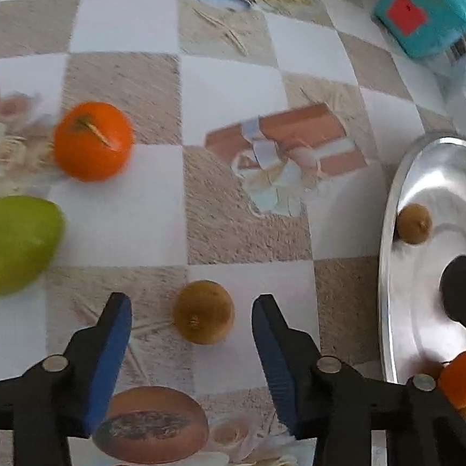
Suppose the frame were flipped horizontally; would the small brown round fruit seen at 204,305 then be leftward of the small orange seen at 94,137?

Yes.

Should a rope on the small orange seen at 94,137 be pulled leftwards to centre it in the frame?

No.

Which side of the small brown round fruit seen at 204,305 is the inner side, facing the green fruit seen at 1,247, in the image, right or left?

Left.

